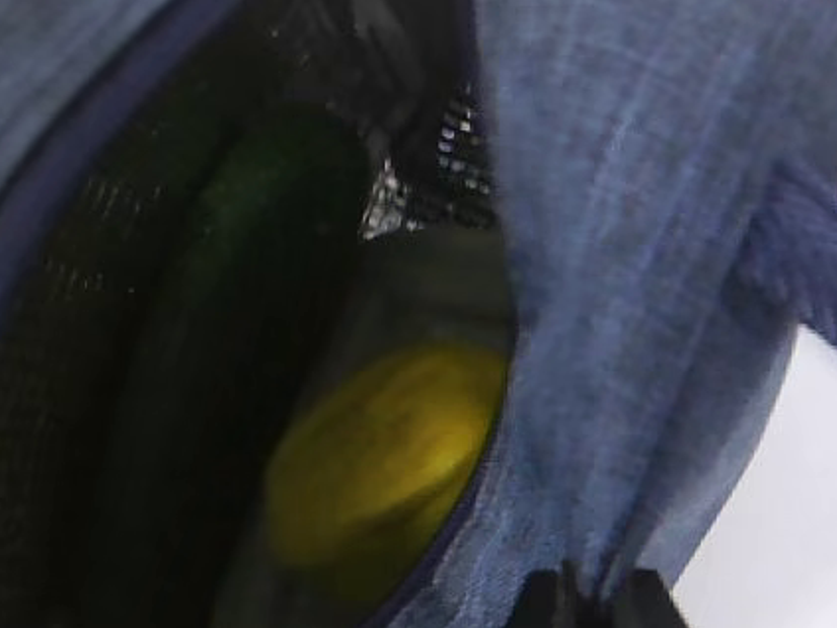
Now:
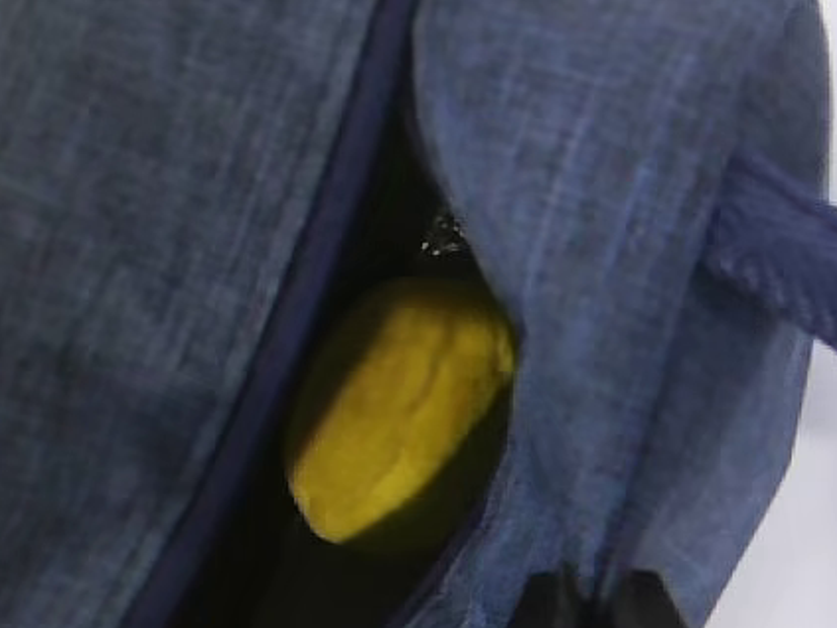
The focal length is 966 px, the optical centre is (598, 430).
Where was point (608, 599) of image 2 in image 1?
on the gripper
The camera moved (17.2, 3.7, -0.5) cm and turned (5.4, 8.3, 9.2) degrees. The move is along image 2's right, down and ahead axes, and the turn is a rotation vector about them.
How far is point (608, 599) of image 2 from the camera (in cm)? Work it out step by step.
In image 1: it moves with the camera, so can't triangulate
Estimated depth ≈ 10.8 cm
